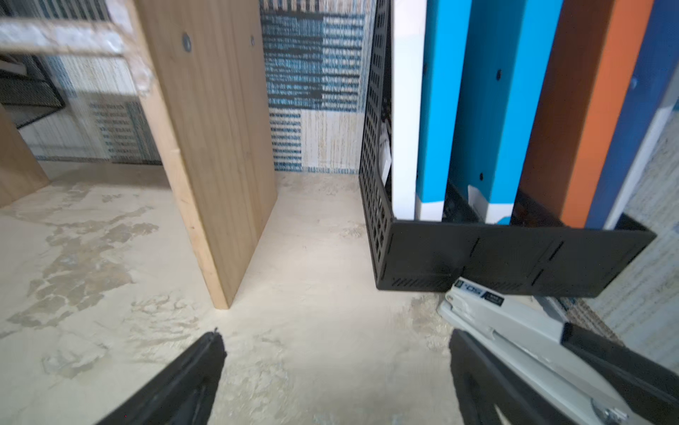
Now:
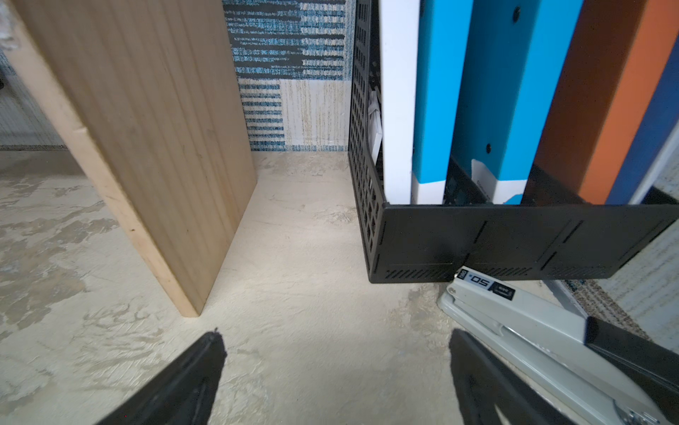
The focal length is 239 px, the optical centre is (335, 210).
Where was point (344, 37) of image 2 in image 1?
[359, 77]
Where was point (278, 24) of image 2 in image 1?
[303, 65]
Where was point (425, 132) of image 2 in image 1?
[427, 161]
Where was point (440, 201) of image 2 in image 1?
[440, 218]
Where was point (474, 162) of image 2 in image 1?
[470, 187]
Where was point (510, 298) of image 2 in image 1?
[500, 304]
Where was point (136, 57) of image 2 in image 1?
[209, 98]
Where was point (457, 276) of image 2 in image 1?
[454, 285]
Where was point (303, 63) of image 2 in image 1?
[323, 97]
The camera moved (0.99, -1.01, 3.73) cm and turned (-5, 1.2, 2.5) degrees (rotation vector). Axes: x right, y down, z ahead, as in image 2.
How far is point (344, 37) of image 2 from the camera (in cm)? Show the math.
Same point in image 1: (359, 77)
Lens distortion: small, but non-square pixels can throw off triangulation
Depth ~ 38.7 cm
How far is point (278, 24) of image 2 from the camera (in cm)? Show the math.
Same point in image 1: (303, 65)
Lens distortion: small, but non-square pixels can throw off triangulation
Depth ~ 37.4 cm
